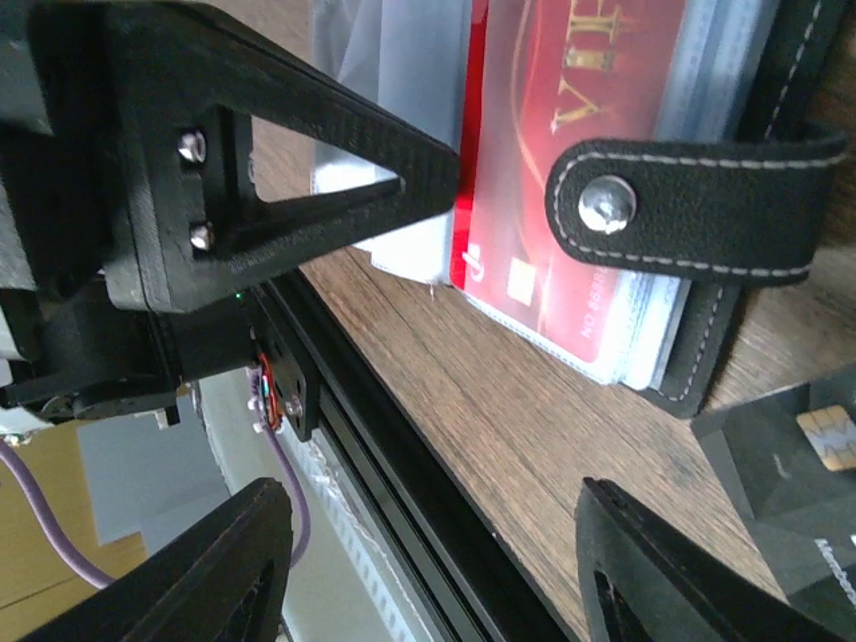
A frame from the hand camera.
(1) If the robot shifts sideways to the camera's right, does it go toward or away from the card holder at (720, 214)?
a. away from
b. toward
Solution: b.
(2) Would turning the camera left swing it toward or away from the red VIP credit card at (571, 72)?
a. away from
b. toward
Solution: a.
